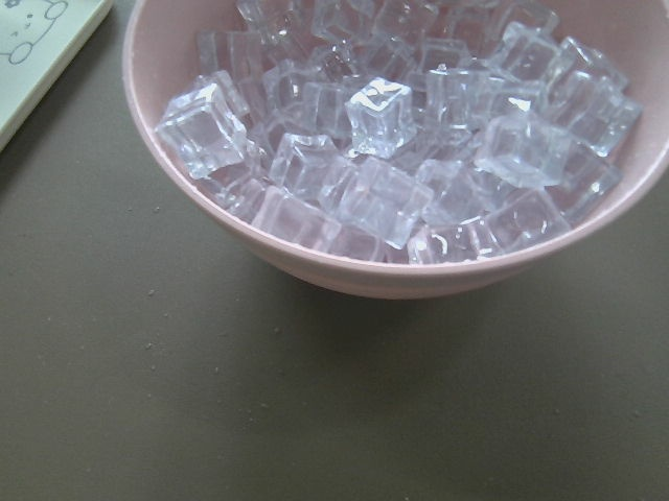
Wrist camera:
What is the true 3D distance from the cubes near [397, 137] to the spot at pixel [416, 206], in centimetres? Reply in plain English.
The vector from the cubes near [397, 137] to the spot at pixel [416, 206] has a length of 4.3 cm.

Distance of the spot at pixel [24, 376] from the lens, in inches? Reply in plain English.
The estimated depth of the spot at pixel [24, 376] from the camera is 8.7 in.

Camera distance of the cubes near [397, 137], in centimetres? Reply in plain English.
The camera is separated from the cubes near [397, 137] by 20.6 cm.

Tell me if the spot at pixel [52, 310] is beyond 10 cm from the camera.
Yes

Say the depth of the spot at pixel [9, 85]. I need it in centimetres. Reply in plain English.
Along the camera's viewing axis, the spot at pixel [9, 85] is 29.4 cm out.

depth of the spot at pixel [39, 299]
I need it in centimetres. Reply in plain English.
The spot at pixel [39, 299] appears at a camera distance of 23.6 cm.

